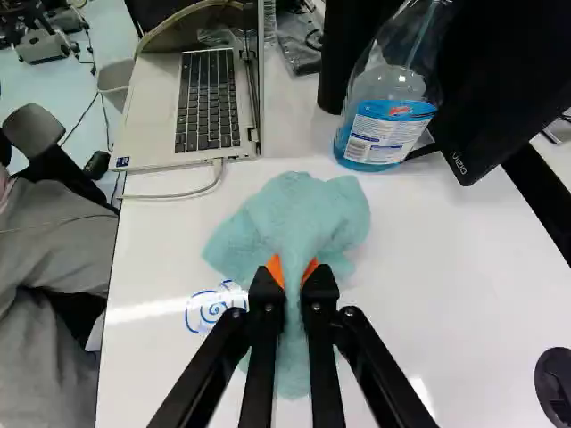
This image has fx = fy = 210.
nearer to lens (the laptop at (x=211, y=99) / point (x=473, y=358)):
point (x=473, y=358)
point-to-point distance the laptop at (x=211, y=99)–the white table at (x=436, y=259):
44cm
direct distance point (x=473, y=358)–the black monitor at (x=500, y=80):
30cm
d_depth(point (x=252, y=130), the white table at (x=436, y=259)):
7cm
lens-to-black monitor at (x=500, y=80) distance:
21cm
